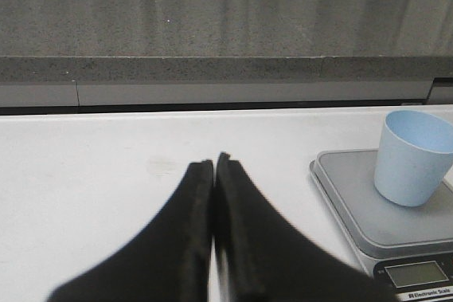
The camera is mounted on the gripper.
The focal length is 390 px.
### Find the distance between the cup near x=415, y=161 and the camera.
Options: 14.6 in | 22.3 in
14.6 in

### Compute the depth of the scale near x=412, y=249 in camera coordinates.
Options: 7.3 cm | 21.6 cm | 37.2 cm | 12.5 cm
37.2 cm

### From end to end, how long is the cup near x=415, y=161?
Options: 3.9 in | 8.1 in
3.9 in

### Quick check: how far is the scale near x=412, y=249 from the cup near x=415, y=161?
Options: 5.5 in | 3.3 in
3.3 in

